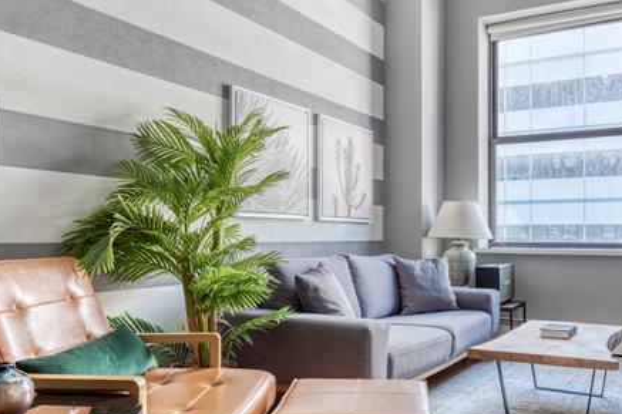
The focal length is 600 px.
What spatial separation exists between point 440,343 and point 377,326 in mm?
776

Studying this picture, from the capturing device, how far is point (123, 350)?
208 cm

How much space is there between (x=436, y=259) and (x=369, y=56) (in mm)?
1764

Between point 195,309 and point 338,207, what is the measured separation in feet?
6.27

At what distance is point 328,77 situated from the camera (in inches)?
172

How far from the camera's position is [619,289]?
4484 millimetres

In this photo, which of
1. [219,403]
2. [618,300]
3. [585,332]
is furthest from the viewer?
[618,300]

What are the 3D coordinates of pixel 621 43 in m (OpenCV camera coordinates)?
(2.51, -1.33, 4.69)

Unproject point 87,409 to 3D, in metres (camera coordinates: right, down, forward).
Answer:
(-0.55, 0.50, 1.53)

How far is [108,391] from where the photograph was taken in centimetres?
170

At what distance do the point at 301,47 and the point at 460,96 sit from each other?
1800mm

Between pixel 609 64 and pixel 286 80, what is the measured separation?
272 centimetres

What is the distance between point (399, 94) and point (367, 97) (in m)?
0.32

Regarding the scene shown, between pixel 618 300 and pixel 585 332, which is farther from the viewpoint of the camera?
pixel 618 300

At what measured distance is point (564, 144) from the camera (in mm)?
4913

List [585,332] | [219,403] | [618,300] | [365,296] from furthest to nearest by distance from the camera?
[618,300], [365,296], [585,332], [219,403]

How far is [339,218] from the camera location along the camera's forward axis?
444 centimetres

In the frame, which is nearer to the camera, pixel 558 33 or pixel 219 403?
pixel 219 403

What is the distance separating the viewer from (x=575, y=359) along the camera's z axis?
259 centimetres

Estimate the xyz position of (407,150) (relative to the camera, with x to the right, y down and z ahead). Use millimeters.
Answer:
(809, -471, 4960)

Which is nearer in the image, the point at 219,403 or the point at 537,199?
the point at 219,403

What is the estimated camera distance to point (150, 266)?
266cm

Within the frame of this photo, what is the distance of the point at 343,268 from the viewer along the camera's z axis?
12.5 feet
